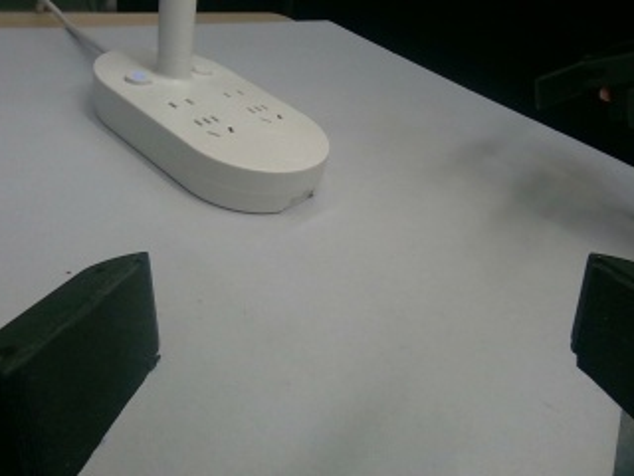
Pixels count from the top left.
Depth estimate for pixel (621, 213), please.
In camera coordinates, pixel (621, 213) has a depth of 15.4 in.

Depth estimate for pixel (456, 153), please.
In camera coordinates, pixel (456, 153) has a depth of 15.6 in.

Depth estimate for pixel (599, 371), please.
In camera coordinates, pixel (599, 371) has a depth of 2.8 in.

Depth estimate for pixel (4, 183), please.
In camera coordinates, pixel (4, 183) has a depth of 8.7 in.

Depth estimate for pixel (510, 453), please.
In camera coordinates, pixel (510, 453) has a depth of 7.0 in.

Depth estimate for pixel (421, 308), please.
In camera coordinates, pixel (421, 308) has a depth of 9.0 in.

